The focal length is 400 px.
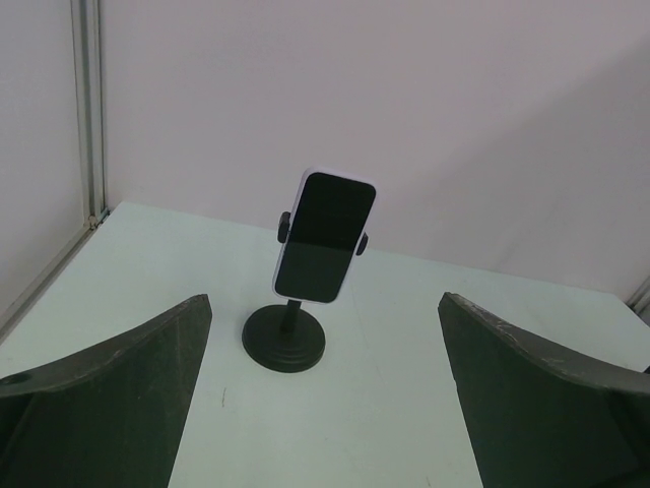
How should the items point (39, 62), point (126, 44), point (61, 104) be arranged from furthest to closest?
point (126, 44) → point (61, 104) → point (39, 62)

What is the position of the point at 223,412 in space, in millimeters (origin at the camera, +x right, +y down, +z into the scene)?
(-114, 179, 430)

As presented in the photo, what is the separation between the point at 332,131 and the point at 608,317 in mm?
692

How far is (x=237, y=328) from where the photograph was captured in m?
0.54

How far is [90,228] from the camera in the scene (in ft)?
2.29

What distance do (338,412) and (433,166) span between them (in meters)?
0.46

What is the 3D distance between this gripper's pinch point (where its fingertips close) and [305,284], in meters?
0.28

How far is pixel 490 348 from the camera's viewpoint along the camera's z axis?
10.1cm

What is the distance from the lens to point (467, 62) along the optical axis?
0.63 meters

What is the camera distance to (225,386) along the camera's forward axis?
456 millimetres

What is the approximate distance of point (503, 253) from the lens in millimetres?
839

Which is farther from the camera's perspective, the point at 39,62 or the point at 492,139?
the point at 492,139

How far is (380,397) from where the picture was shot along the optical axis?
1.655ft

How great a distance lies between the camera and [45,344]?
1.437 ft

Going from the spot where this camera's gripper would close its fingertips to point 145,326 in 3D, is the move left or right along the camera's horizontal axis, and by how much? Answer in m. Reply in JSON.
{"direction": "left", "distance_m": 0.049}

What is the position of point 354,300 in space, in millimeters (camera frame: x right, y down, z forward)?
(44, 88, 658)

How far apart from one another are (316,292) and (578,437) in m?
0.37

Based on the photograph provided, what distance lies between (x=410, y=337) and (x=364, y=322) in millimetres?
77

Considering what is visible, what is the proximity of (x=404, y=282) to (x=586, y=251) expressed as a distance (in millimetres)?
433

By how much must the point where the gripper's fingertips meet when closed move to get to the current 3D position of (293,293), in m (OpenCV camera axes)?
(-0.037, 0.032, 0.284)

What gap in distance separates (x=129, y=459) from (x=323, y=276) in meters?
0.34

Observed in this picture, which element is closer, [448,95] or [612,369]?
[612,369]

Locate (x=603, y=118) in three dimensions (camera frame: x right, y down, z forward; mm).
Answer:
(487, -228, 695)

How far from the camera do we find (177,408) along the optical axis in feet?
0.38

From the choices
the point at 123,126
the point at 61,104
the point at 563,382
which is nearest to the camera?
the point at 563,382

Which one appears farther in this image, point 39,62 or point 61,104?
point 61,104

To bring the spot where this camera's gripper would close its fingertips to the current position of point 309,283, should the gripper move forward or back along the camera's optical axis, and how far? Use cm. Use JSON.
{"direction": "forward", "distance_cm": 27.9}
